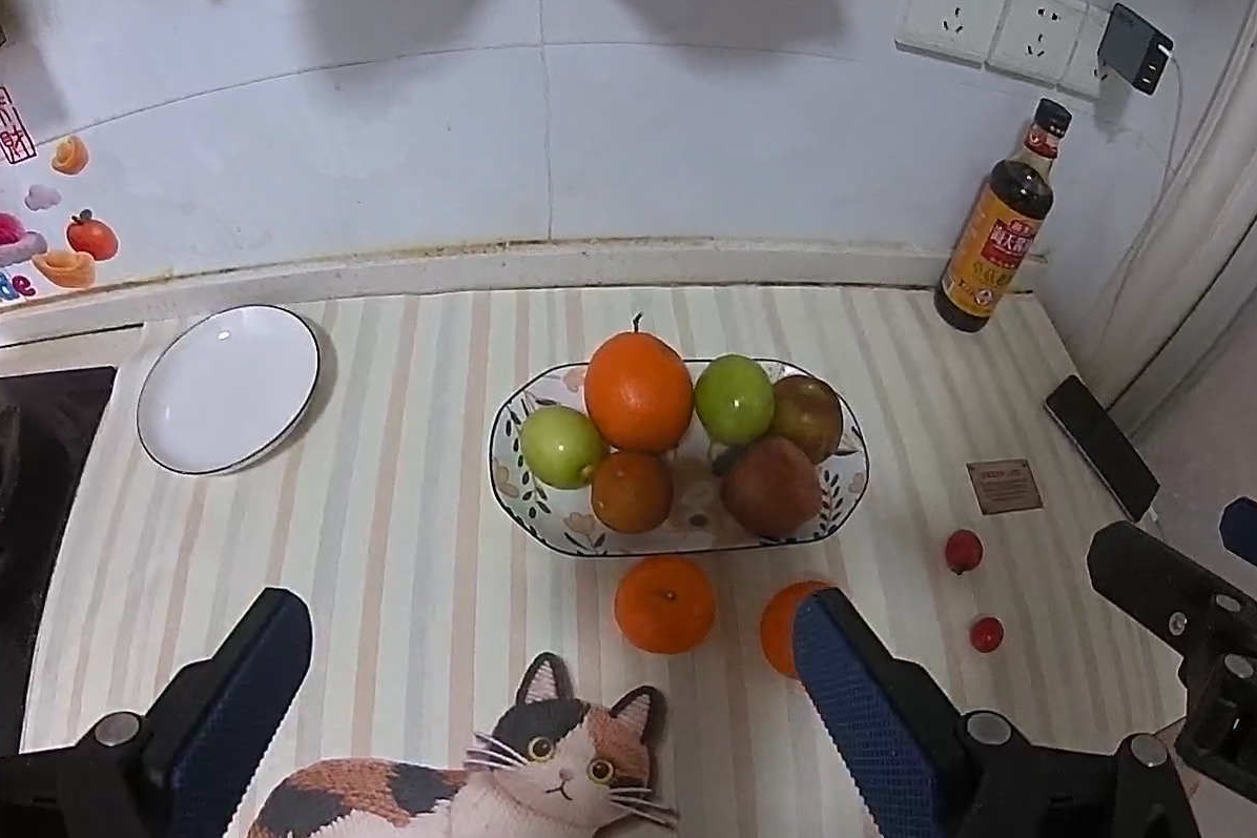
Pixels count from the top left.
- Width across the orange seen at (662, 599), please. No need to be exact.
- Roughly 0.06 metres
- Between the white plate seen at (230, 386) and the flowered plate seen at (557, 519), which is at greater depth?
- The white plate
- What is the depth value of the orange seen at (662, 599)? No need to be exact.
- Roughly 0.37 metres
